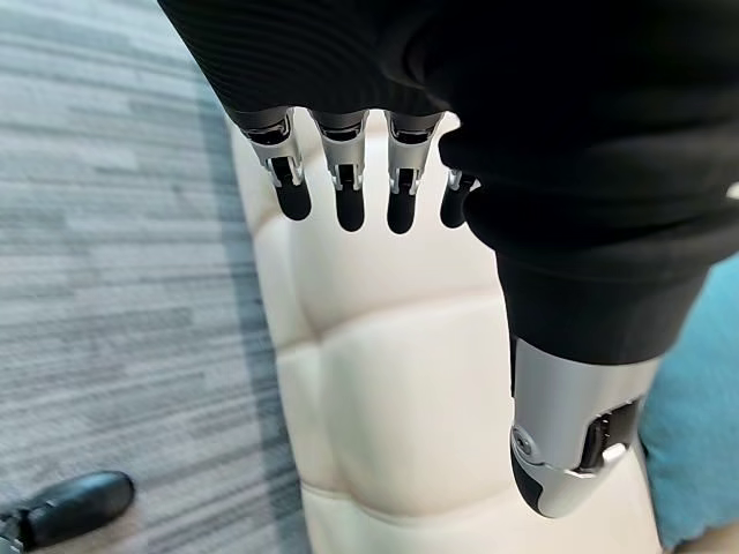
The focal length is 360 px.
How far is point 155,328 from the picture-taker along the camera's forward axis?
545 mm

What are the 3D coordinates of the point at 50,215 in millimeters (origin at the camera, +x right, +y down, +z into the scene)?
(-472, -119, 518)

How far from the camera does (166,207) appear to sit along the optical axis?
60.1 cm

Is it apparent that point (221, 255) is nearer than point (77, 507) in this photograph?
No

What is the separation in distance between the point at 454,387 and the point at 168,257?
50.4 cm

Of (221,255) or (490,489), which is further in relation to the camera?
(221,255)

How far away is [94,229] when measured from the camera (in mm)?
540

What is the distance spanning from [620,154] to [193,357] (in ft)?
2.01

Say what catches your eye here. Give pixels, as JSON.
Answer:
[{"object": "blue cushion", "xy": [693, 416]}]

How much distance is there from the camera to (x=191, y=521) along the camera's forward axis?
1.655ft

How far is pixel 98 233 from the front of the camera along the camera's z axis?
541 mm

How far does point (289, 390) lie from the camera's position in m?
0.50

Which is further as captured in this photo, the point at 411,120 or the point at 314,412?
the point at 314,412

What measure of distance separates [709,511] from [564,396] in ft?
1.79

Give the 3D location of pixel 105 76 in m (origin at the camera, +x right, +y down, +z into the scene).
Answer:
(-0.463, -0.376, 0.611)

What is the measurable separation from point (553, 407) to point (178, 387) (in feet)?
1.92

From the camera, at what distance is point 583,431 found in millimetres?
68

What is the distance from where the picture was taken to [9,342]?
18.07 inches
